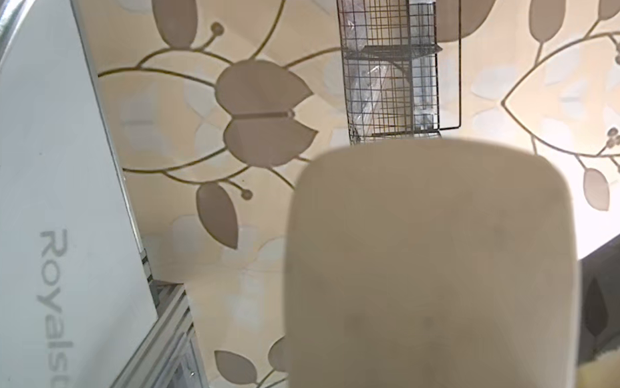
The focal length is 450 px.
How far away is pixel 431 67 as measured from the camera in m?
0.579

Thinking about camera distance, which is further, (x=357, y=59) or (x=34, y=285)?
(x=357, y=59)

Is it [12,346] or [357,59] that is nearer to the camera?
[12,346]

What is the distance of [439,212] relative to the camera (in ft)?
0.216

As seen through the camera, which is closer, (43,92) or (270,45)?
(43,92)

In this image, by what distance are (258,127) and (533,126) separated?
408 mm

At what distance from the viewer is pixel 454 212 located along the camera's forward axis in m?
0.065

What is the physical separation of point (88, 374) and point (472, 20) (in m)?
0.613

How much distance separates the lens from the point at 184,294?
82.4 cm

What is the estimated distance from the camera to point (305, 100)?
26.32 inches

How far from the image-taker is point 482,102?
60.4cm

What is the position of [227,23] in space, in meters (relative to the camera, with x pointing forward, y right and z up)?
(0.644, -0.104, 0.219)

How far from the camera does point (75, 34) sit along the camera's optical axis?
0.587 metres

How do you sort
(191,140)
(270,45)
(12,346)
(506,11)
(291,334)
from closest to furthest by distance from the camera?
1. (291,334)
2. (12,346)
3. (506,11)
4. (270,45)
5. (191,140)

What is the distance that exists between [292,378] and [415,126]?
567mm

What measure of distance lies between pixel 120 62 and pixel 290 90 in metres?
0.226

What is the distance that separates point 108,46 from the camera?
2.230 feet

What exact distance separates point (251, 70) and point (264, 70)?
17 mm

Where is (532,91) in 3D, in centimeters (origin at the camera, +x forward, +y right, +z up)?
(58.7, 32.2, 13.8)

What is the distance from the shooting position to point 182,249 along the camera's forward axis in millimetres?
791

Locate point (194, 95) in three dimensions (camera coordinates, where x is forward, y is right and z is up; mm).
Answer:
(690, -153, 133)

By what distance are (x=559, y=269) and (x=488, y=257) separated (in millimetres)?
11

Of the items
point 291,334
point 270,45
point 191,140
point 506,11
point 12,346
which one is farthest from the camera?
point 191,140
